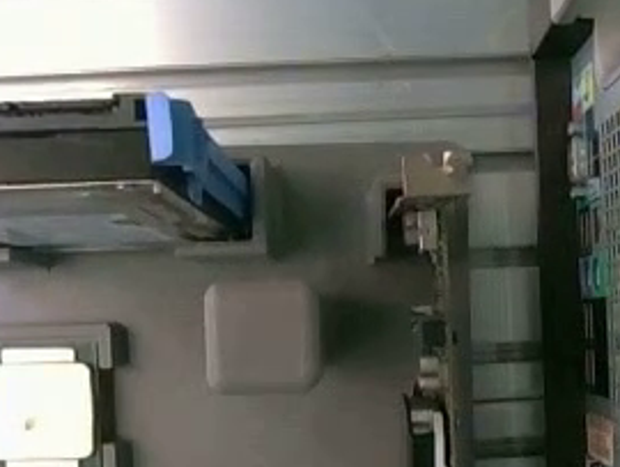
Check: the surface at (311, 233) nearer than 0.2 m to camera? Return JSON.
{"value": false}
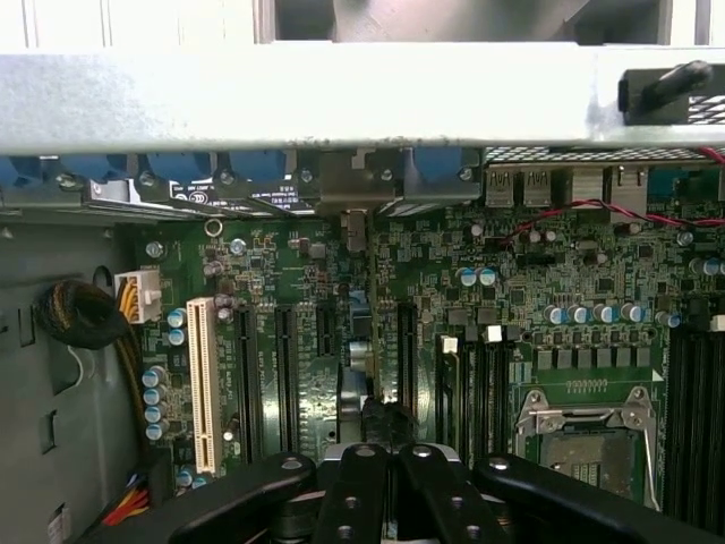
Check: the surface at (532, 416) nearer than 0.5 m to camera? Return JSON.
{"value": true}
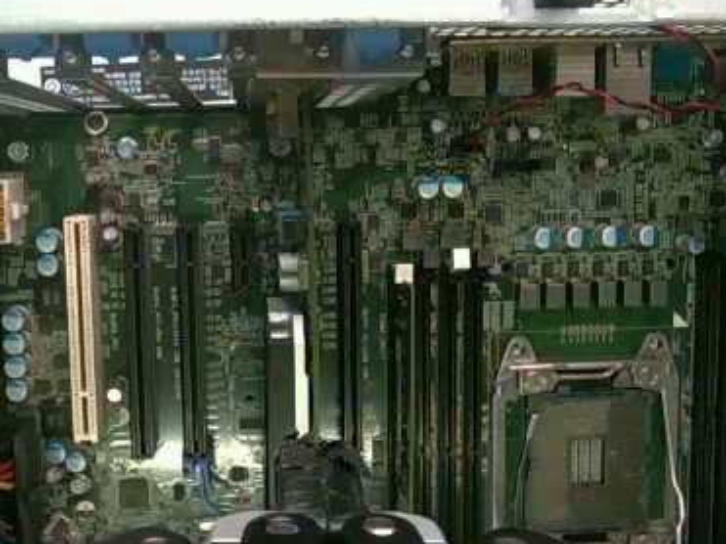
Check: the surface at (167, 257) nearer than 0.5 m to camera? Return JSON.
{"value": true}
